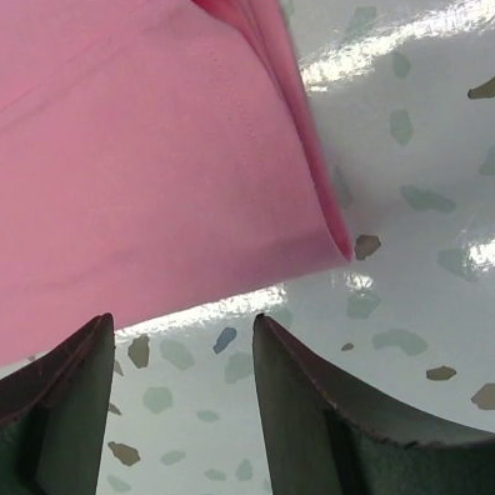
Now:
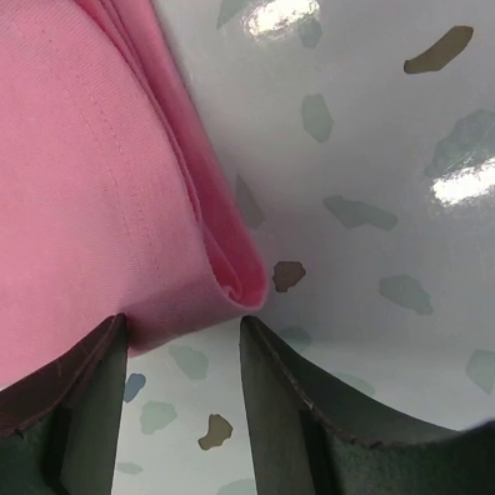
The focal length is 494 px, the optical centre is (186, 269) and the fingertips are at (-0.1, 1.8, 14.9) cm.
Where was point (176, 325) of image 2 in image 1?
[288, 269]
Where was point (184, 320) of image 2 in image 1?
[296, 265]
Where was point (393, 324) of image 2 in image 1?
[446, 288]
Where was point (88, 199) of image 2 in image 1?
[221, 176]
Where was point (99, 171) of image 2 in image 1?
[234, 156]
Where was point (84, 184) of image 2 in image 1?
[219, 165]
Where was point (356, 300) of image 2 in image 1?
[419, 268]
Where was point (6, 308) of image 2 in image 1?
[130, 263]
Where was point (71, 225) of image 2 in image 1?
[203, 197]
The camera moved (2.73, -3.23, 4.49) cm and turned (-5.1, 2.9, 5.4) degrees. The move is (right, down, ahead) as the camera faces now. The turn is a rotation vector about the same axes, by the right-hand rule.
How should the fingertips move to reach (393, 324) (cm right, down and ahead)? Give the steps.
Same point in image 1: (446, 288)
Lens distortion: small
Corrected for the turn = (446, 288) rotated by (5.1, -2.9, -5.4) degrees = (414, 221)
Disparity in y = 221 - 324 = -103 px
Pixels from centre = 221 - 269 = -48 px
Depth = (focal length × move down - pixels from centre × move ahead) / disparity = (494 × (-3.23) - (-48) × 4.49) / (-103) = (-1595.62 - (-215.52)) / (-103) = -1380.1 / (-103) = 13.4 cm
Right of the camera = (x - centre x) × depth / focal length = (393 - 186) × 13.4 / 494 = 5.6 cm
Down from the camera = (y - centre y) × depth / focal length = (324 - 269) × 13.4 / 494 = 1.5 cm
From the fingertips = (right, down, depth) - fingertips = (5.6, 1.5, 13.4) - (-0.1, 1.8, 14.9) = (5.7, -0.3, -1.5) cm
Would closing now pinch that exact spot? no
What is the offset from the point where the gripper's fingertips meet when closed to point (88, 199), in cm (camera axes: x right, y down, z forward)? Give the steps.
Same point in image 1: (221, 176)
Lens distortion: small
Corrected for the turn = (221, 176) rotated by (5.1, -2.9, -5.4) degrees = (185, 128)
Disparity in x = 185 - 88 = 97 px
Pixels from centre = 185 - 186 = -1 px
Depth = (focal length × move right - pixels from centre × move ahead) / disparity = (494 × 2.73 - (-1) × 4.49) / 97 = (1348.62 - (-4.49)) / 97 = 1353.11 / 97 = 13.9 cm
Right of the camera = (x - centre x) × depth / focal length = (88 - 186) × 13.9 / 494 = -2.8 cm
Down from the camera = (y - centre y) × depth / focal length = (199 - 269) × 13.9 / 494 = -2.0 cm
From the fingertips = (right, down, depth) - fingertips = (-2.8, -2.0, 13.9) - (-0.1, 1.8, 14.9) = (-2.7, -3.8, -1.0) cm
Would closing now pinch that exact spot? no
